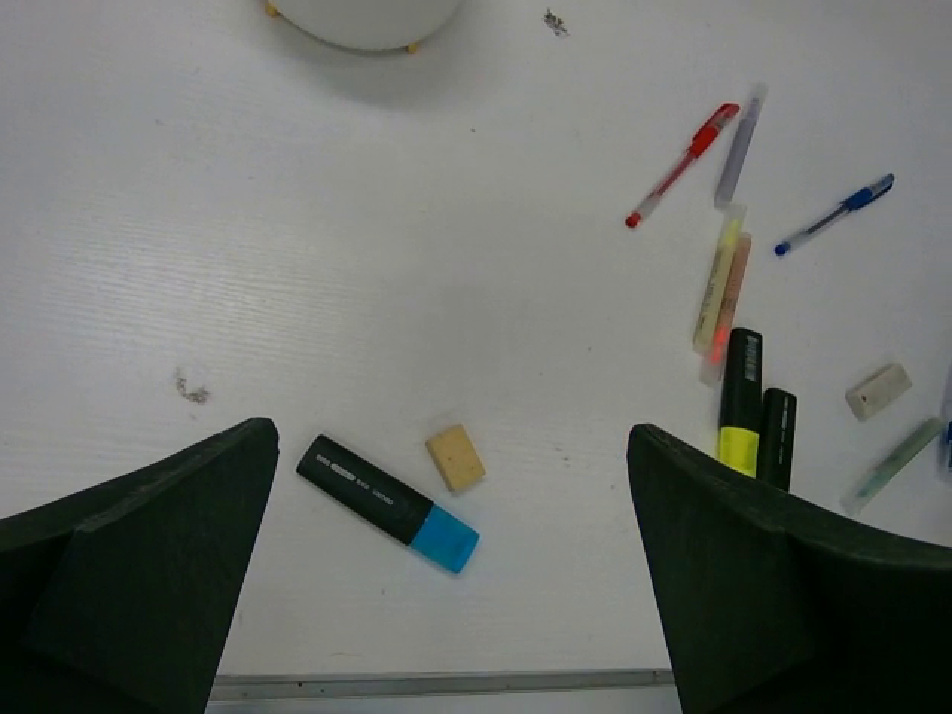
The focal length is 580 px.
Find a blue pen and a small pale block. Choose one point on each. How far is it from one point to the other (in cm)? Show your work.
Blue pen: pixel (860, 200), depth ≈ 46.3 cm
Small pale block: pixel (454, 454), depth ≈ 32.5 cm
Difference in the image plane ≈ 37.2 cm
Depth difference = 46.3 - 32.5 = 13.8 cm
Distance = √(difference in the image plane² + depth difference²) = √(37.2² + 13.8²) = 39.7 cm
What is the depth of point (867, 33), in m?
0.515
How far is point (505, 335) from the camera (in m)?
0.360
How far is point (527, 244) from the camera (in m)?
0.377
